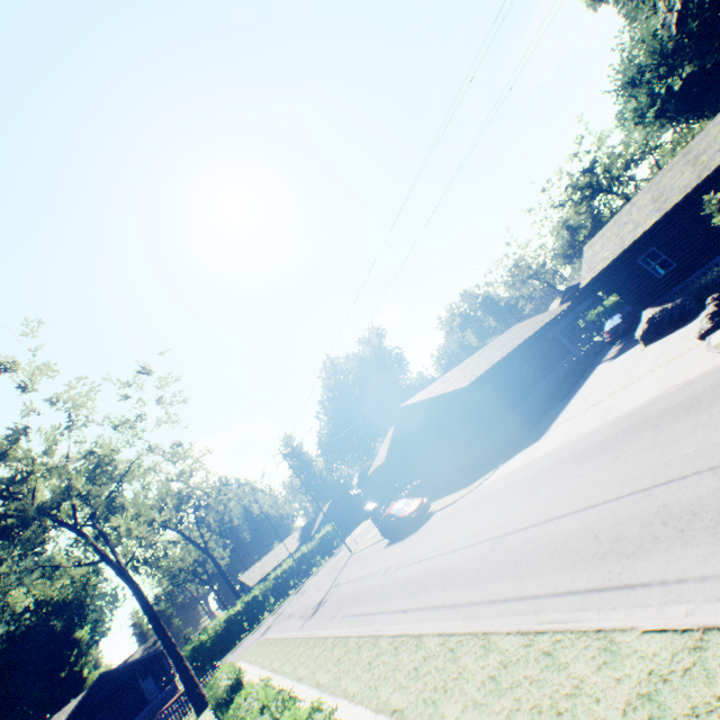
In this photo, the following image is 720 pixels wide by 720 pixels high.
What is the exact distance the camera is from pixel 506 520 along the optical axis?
11773 mm

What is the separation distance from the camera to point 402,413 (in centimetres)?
2972

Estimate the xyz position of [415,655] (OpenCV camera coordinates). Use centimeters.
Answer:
(128, 681, 830)

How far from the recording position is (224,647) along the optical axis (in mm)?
37312

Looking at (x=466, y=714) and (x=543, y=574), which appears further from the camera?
(x=543, y=574)

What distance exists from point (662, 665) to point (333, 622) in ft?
52.7

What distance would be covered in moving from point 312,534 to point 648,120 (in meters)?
64.8

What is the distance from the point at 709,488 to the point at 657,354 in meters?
12.0

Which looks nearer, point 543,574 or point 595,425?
point 543,574

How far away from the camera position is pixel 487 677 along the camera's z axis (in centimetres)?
594

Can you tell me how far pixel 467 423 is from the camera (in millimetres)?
25203

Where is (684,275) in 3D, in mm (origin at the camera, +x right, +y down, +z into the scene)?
(18003, -4711, 19969)

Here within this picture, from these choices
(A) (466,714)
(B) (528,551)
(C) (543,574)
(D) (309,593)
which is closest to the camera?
(A) (466,714)

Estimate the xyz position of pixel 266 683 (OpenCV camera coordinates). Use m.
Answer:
(-2.16, 7.45, 8.29)

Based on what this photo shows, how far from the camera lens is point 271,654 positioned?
66.0 ft

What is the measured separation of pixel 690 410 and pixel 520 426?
54.5 feet

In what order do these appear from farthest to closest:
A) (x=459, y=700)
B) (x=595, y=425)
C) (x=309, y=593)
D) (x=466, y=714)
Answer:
(x=309, y=593) → (x=595, y=425) → (x=459, y=700) → (x=466, y=714)

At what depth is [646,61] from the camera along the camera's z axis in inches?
1199

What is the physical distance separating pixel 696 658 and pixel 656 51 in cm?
4308

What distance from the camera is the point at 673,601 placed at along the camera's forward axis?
4812 millimetres

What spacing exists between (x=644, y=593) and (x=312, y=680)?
37.0 feet

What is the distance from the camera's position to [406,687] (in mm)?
7422

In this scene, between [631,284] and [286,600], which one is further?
[286,600]
